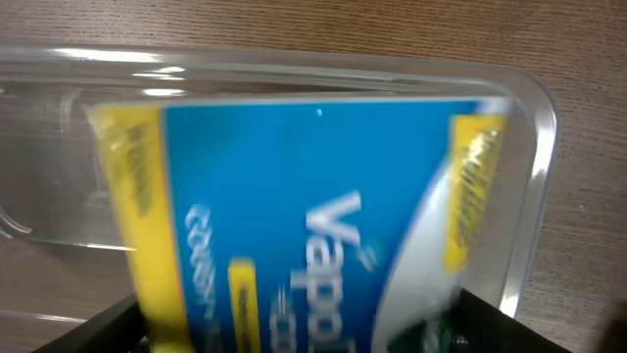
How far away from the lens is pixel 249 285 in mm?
66

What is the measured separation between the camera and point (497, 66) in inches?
6.95

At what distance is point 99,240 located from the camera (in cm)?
22.4

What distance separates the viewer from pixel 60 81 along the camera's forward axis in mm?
198

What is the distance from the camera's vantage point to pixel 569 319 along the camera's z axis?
210mm

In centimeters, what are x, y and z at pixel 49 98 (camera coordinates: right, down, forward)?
(-16.7, -4.9, 20.1)

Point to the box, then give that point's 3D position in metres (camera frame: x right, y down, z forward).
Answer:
(294, 215), at (-0.003, 0.008, 0.062)

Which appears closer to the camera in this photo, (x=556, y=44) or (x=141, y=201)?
(x=141, y=201)

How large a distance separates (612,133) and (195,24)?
0.816 ft

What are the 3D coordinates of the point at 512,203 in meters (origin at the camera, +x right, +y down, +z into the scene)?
(0.124, 0.017, 0.194)

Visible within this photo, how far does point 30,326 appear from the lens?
0.813 ft

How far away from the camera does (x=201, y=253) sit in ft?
0.208

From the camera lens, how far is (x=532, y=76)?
17.6cm

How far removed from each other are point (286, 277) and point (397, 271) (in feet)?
0.076

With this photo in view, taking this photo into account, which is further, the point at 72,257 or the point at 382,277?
the point at 72,257

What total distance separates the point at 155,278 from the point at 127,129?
0.101 feet
